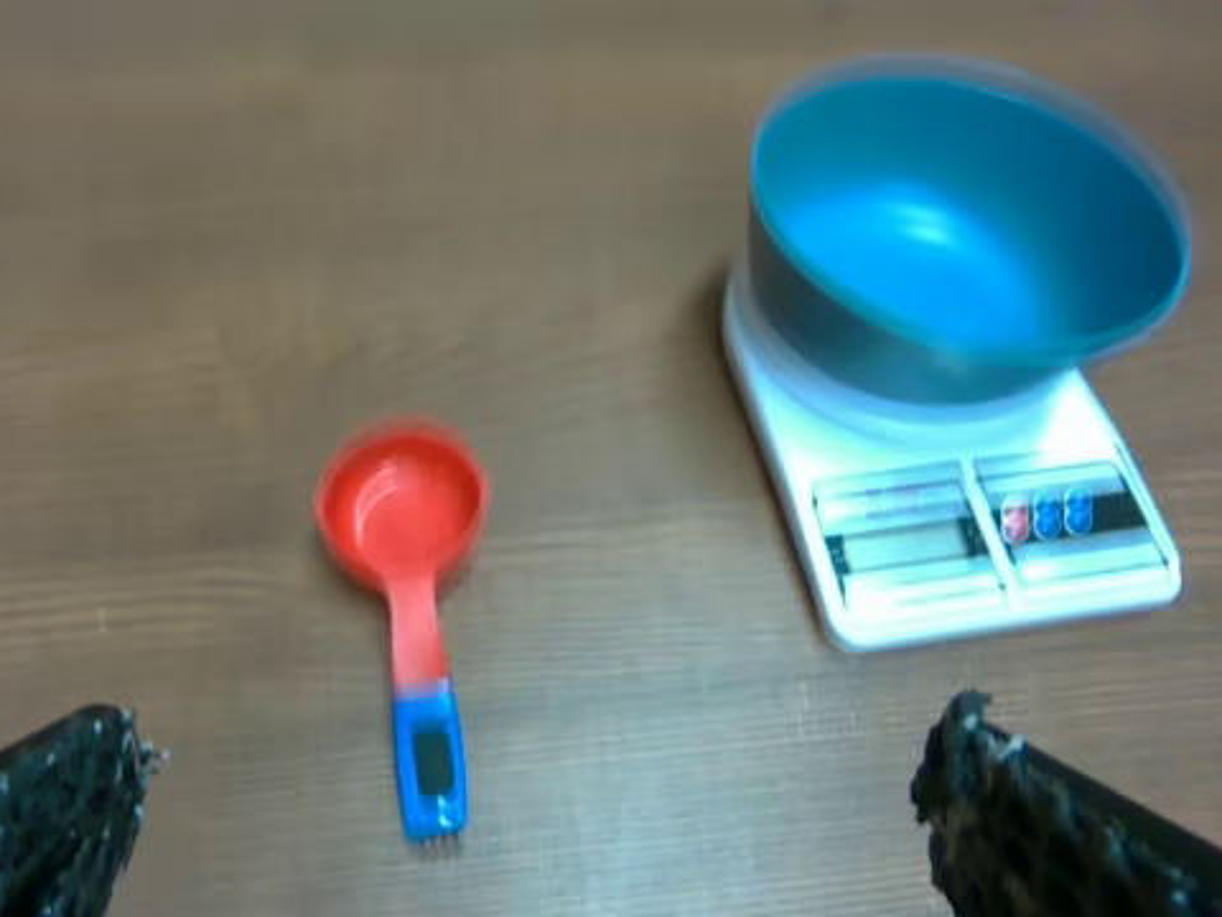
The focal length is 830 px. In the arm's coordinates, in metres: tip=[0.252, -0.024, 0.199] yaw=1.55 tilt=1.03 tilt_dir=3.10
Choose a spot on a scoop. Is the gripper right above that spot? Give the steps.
Scoop: pixel (400, 487)
Where the gripper would land: (505, 908)
Offset right in the image ≈ -0.049 m
Offset up in the image ≈ 0.154 m
Image right, in the arm's axes = (cos(yaw), sin(yaw)) = (cos(1.55), sin(1.55)) = (0.021, 1.000)
Image up, in the arm's axes = (-sin(yaw), cos(yaw)) = (-1.000, 0.021)
Move = offset right · image right + offset up · image up = -0.049 · (0.021, 1.000) + 0.154 · (-1.000, 0.021) = (-0.155, -0.046) m
Target = tip + move = (0.252, -0.024) + (-0.155, -0.046) = (0.097, -0.070) m
Length of the move = √((-0.155)² + (-0.046)²) = 0.162 m
Lined up (within 0.02 m)? 0.162 ≥ 0.02, so no
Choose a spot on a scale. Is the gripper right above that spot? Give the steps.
Scale: pixel (973, 513)
Where the gripper would land: (505, 908)
Offset right in the image ≈ 0.187 m
Offset up in the image ≈ 0.145 m
Image right, in the arm's axes = (cos(yaw), sin(yaw)) = (cos(1.55), sin(1.55)) = (0.021, 1.000)
Image up, in the arm's axes = (-sin(yaw), cos(yaw)) = (-1.000, 0.021)
Move = offset right · image right + offset up · image up = 0.187 · (0.021, 1.000) + 0.145 · (-1.000, 0.021) = (-0.141, 0.190) m
Target = tip + move = (0.252, -0.024) + (-0.141, 0.190) = (0.111, 0.166) m
Length of the move = √((-0.141)² + 0.190²) = 0.237 m
Lined up (within 0.02 m)? 0.237 ≥ 0.02, so no
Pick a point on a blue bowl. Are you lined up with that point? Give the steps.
Blue bowl: pixel (973, 227)
Where the gripper would land: (505, 908)
Offset right in the image ≈ 0.213 m
Offset up in the image ≈ 0.285 m
Image right, in the arm's axes = (cos(yaw), sin(yaw)) = (cos(1.55), sin(1.55)) = (0.021, 1.000)
Image up, in the arm's axes = (-sin(yaw), cos(yaw)) = (-1.000, 0.021)
Move = offset right · image right + offset up · image up = 0.213 · (0.021, 1.000) + 0.285 · (-1.000, 0.021) = (-0.281, 0.219) m
Target = tip + move = (0.252, -0.024) + (-0.281, 0.219) = (-0.029, 0.195) m
Length of the move = √((-0.281)² + 0.219²) = 0.356 m
Lined up (within 0.02 m)? 0.356 ≥ 0.02, so no
